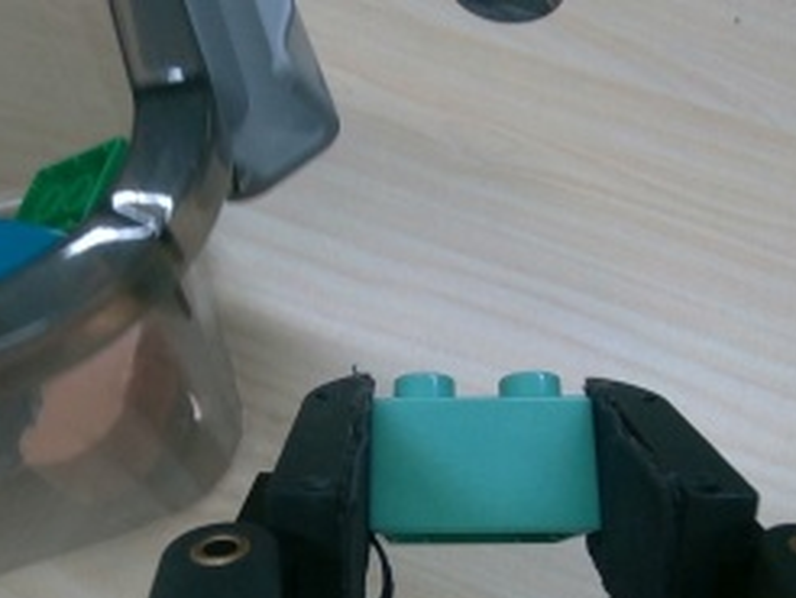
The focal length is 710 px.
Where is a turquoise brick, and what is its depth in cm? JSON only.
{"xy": [483, 460], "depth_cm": 9.4}
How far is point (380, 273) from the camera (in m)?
0.235
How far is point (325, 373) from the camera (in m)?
0.220
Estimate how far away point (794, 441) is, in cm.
21.4
